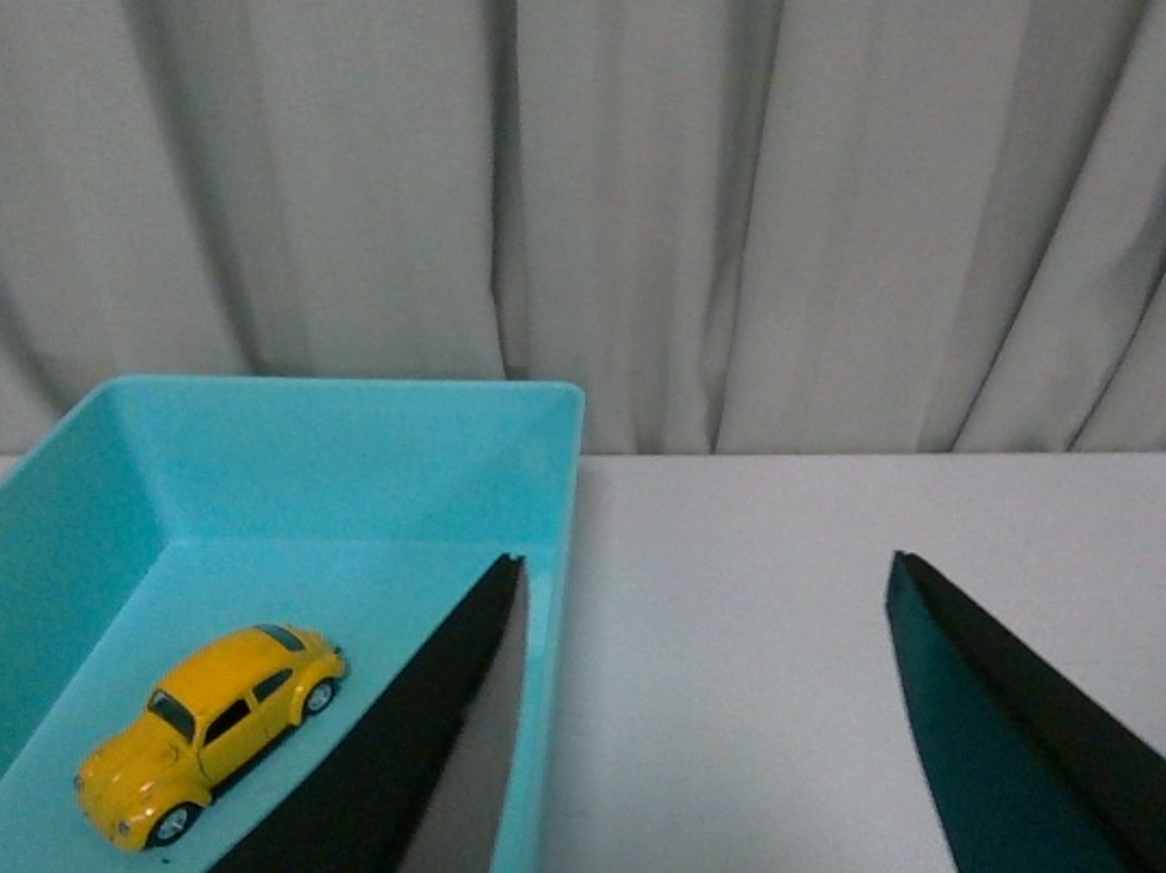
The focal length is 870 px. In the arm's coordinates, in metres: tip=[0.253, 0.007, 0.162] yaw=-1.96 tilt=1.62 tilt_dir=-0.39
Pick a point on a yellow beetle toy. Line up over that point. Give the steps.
Yellow beetle toy: pixel (211, 731)
Going straight down, the gripper lands: below the picture
Gap right in the picture: about -0.157 m
Gap up in the picture: about 0.146 m
Picture right, in the arm's axes = (cos(yaw), sin(yaw)) = (cos(-1.96), sin(-1.96)) = (-0.379, -0.925)
Picture up, in the arm's axes = (-sin(yaw), cos(yaw)) = (0.925, -0.379)
Move = gap right * picture right + gap up * picture up = -0.157 * (-0.379, -0.925) + 0.146 * (0.925, -0.379) = (0.195, 0.090) m
New position = tip + move = (0.253, 0.007) + (0.195, 0.090) = (0.448, 0.097) m
Length of the move = sqrt(0.195^2 + 0.090^2) = 0.215 m
Lined up before the move (within 0.02 m)? 0.215 >= 0.02, so no
